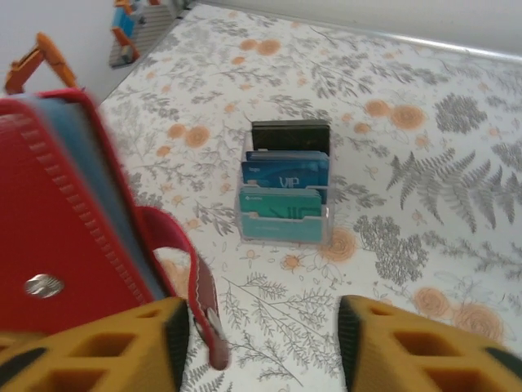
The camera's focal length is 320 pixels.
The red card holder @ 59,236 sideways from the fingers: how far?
5.4 cm left

